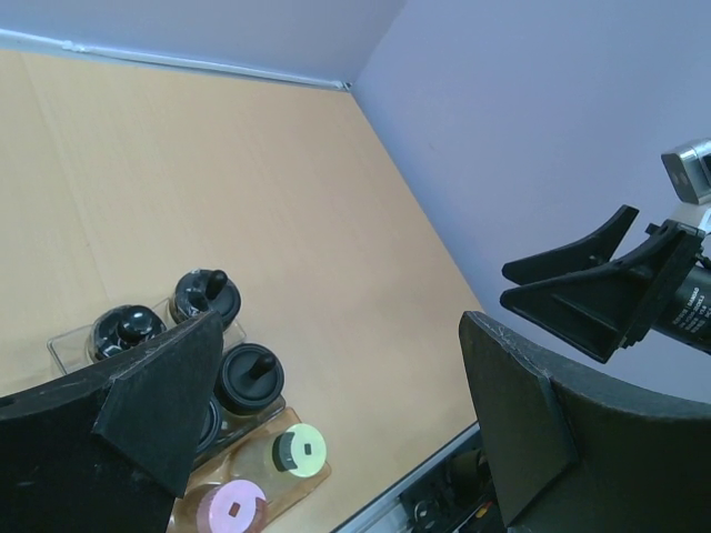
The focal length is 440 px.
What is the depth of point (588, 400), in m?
0.072
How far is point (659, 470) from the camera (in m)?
0.053
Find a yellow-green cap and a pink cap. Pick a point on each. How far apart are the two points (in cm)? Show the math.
Yellow-green cap: pixel (300, 446), depth ~ 38.7 cm
Pink cap: pixel (233, 508), depth ~ 32.8 cm
Offset in the image plane ~ 4.9 cm
Depth offset = 38.7 - 32.8 = 5.9 cm
Distance = sqrt(offset in the image plane**2 + depth offset**2) = sqrt(4.9**2 + 5.9**2) = 7.7 cm
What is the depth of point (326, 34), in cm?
85.4
